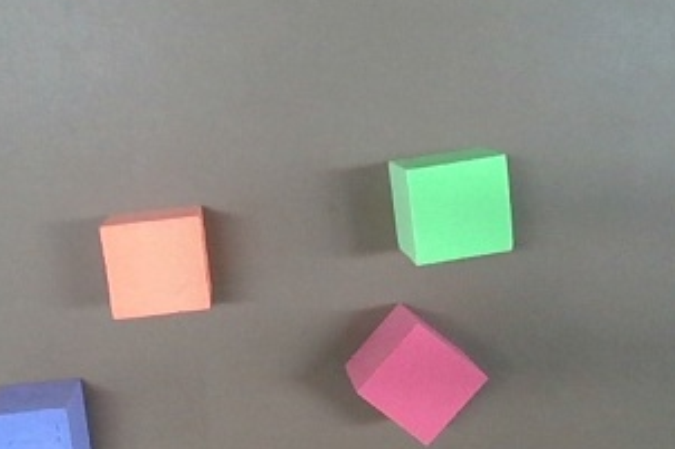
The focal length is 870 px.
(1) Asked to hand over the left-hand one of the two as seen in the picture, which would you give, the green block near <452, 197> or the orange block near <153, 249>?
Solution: the orange block
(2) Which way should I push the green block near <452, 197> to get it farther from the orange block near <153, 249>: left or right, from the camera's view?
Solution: right
